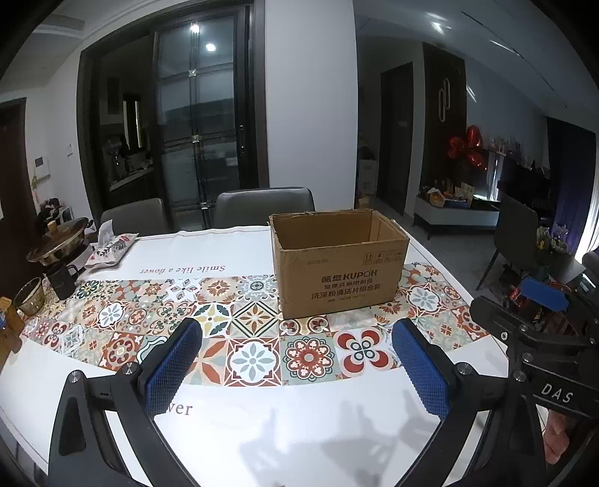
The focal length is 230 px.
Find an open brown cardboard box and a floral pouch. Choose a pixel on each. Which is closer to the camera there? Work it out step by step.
Open brown cardboard box: pixel (337, 270), depth ≈ 37.9 cm
Floral pouch: pixel (111, 249), depth ≈ 57.9 cm
Compare the depths: 37.9 < 57.9
Answer: open brown cardboard box
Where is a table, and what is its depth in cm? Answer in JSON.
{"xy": [300, 423], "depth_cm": 25.2}
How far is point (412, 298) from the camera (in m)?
0.464
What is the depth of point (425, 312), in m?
0.423
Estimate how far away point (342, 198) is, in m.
1.601
